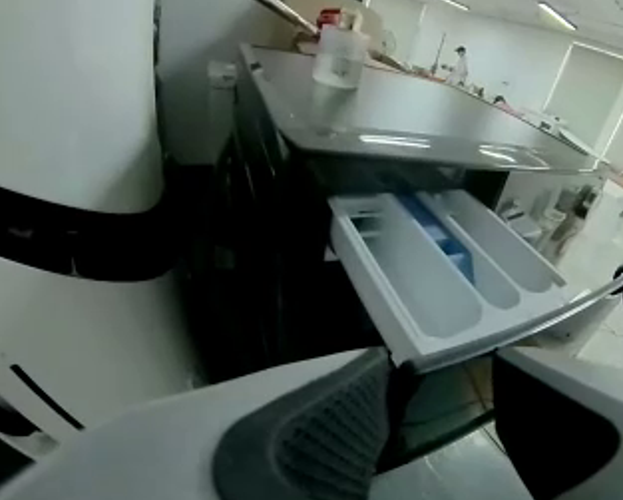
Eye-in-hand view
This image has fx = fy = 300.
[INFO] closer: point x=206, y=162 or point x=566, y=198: point x=566, y=198
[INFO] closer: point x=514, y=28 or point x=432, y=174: point x=432, y=174
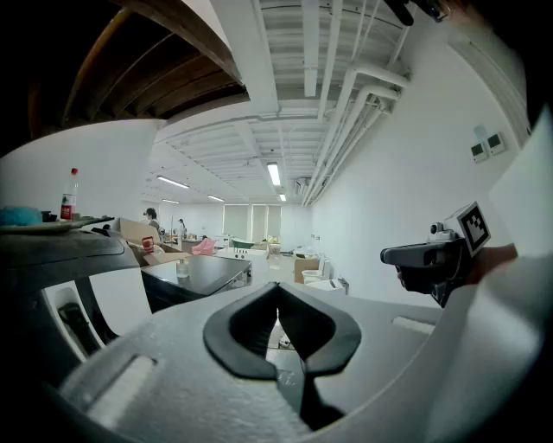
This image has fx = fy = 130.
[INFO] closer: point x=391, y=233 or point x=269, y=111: point x=391, y=233
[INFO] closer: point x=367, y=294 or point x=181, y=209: point x=367, y=294
